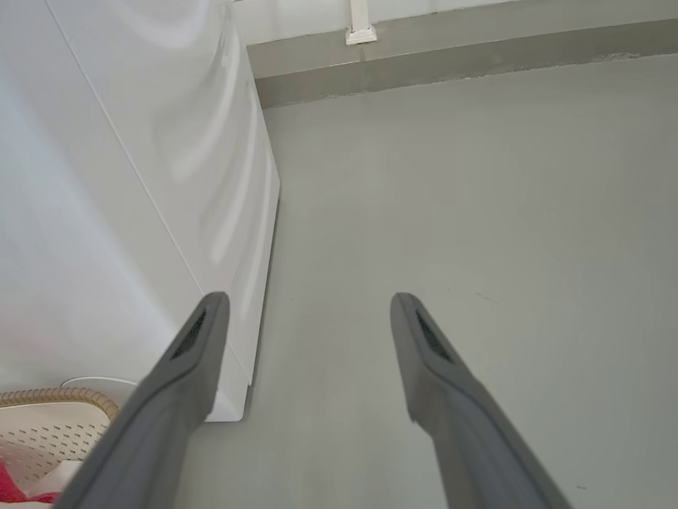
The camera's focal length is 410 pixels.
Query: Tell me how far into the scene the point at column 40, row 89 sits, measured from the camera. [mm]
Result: Looks like 179 mm.
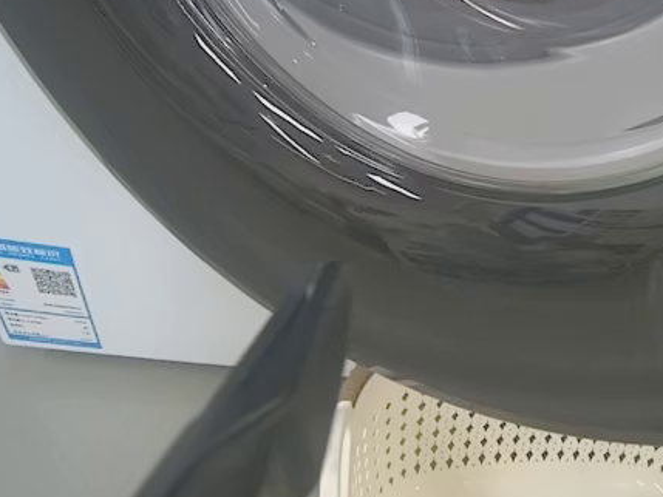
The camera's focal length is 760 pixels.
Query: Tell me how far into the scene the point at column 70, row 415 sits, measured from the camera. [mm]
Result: Looks like 569 mm.
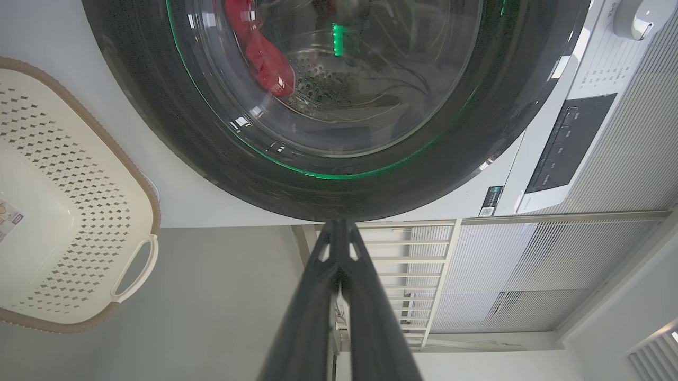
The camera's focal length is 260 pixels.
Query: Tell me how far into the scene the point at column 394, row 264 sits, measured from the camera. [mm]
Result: Looks like 1805 mm.
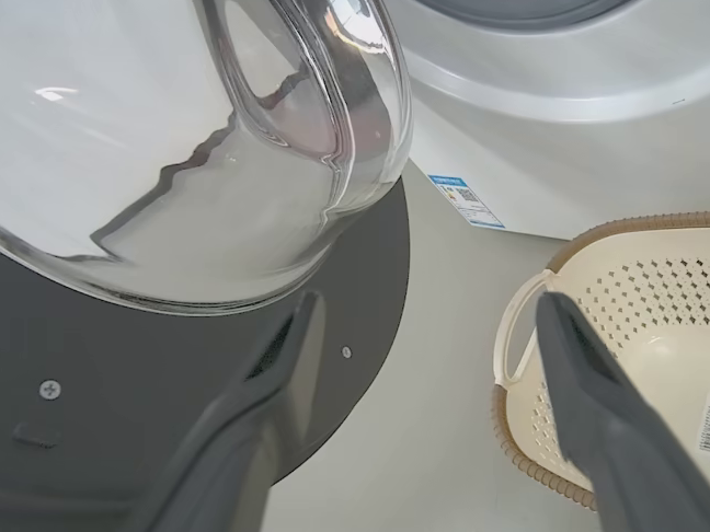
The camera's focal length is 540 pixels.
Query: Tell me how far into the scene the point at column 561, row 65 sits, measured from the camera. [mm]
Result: Looks like 399 mm.
